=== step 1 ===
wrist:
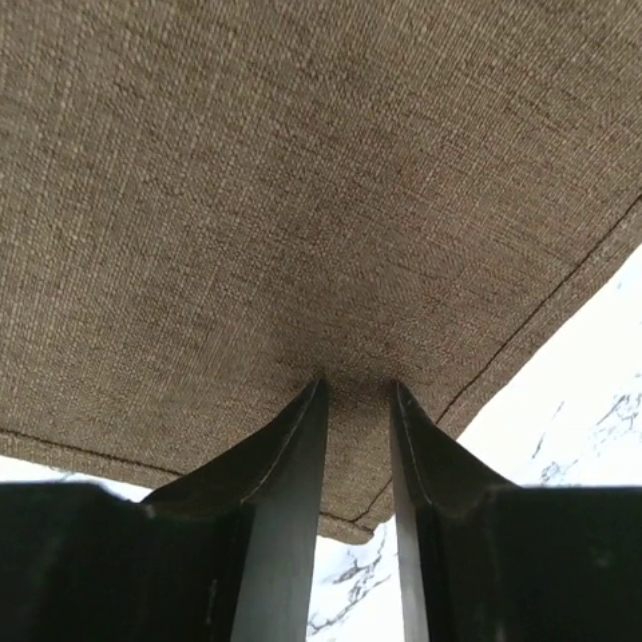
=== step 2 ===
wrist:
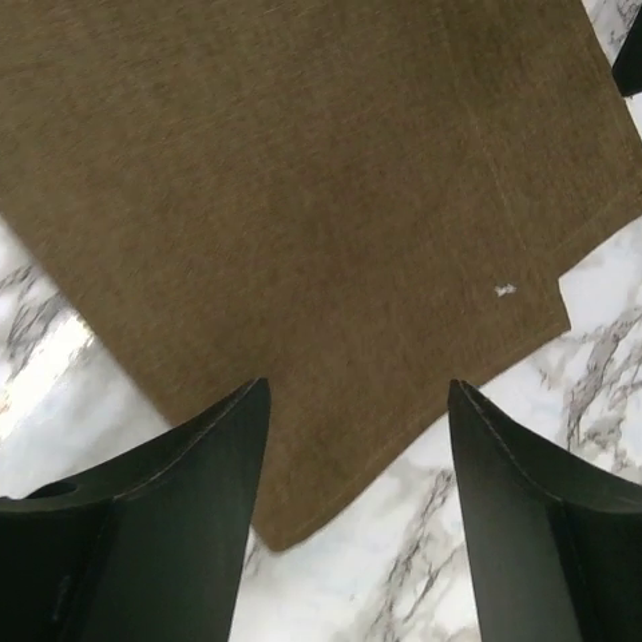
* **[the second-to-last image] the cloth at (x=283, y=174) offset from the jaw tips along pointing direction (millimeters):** 16
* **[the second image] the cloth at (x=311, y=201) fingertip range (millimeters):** 112
